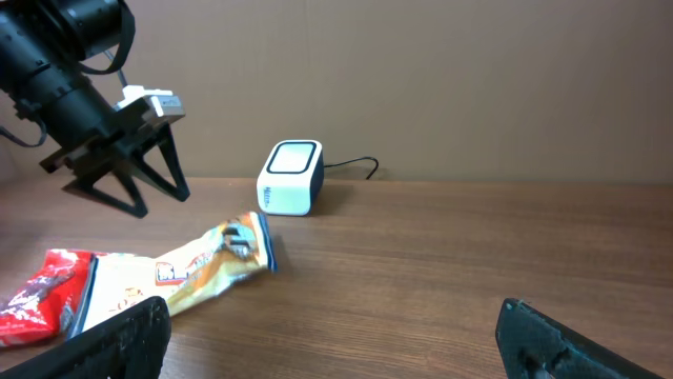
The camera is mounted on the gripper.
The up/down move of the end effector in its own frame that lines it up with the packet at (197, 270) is 158mm down.
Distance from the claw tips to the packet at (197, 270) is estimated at 308mm.
